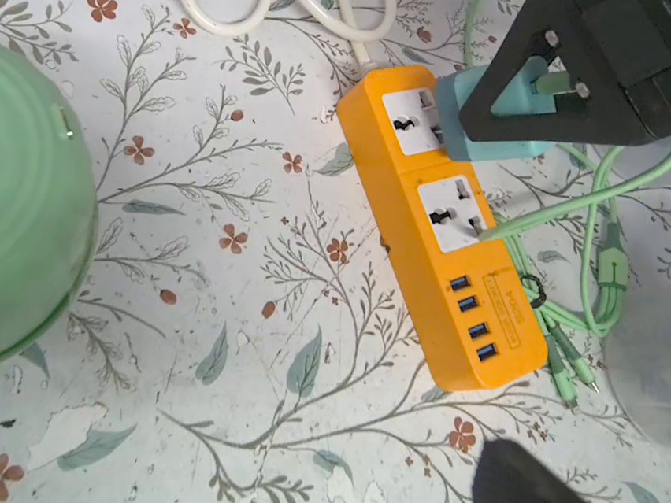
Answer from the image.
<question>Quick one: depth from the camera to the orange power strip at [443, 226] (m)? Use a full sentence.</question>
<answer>The orange power strip at [443, 226] sits 0.281 meters from the camera.</answer>
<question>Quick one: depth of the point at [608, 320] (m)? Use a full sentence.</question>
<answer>The point at [608, 320] sits 0.345 meters from the camera.</answer>
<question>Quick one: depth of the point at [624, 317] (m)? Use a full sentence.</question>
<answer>The point at [624, 317] sits 0.353 meters from the camera.</answer>
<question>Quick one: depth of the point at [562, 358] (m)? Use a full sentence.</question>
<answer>The point at [562, 358] sits 0.333 meters from the camera.</answer>
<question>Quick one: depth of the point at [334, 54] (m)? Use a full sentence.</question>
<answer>The point at [334, 54] sits 0.309 meters from the camera.</answer>
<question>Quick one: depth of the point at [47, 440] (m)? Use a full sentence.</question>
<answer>The point at [47, 440] sits 0.203 meters from the camera.</answer>
